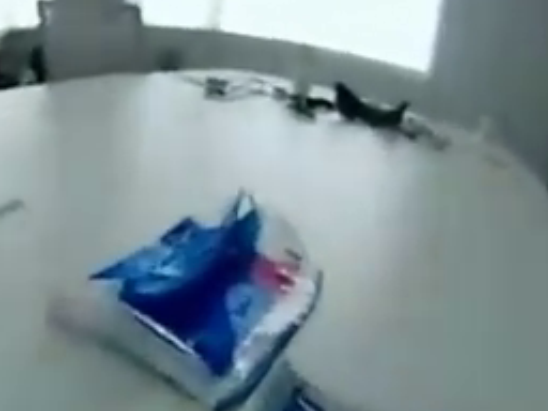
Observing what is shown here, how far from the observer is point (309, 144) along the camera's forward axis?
0.67 metres

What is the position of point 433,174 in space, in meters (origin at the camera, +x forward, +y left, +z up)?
(0.667, -0.243, 0.056)

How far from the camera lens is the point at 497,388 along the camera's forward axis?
0.22 metres

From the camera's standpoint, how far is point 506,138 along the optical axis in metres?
1.97

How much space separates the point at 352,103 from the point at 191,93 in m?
0.36

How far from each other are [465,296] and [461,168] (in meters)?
0.53

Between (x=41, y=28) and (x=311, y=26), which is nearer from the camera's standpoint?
(x=41, y=28)

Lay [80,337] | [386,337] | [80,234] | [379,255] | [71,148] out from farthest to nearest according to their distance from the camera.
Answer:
[71,148], [379,255], [80,234], [386,337], [80,337]

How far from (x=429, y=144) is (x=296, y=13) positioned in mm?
1517

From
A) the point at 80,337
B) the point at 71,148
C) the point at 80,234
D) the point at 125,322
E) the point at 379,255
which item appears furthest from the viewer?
the point at 71,148

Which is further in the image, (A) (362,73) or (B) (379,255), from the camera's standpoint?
(A) (362,73)

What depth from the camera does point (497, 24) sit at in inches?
72.07

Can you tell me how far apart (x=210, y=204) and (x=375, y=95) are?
1960 mm

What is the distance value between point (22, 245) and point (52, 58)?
3.520 ft

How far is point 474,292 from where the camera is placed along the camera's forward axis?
324 millimetres

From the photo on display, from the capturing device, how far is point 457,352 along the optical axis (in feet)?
0.80

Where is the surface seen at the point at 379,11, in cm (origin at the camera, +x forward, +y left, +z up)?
(205.2, -54.4, 95.8)

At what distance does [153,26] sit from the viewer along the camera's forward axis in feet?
8.03

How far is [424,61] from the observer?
2.05m

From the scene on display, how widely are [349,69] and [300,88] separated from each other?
3.324 feet

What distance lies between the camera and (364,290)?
290 millimetres

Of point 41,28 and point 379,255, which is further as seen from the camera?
point 41,28

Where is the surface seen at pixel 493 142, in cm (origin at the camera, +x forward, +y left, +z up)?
(139.7, -73.6, 24.3)
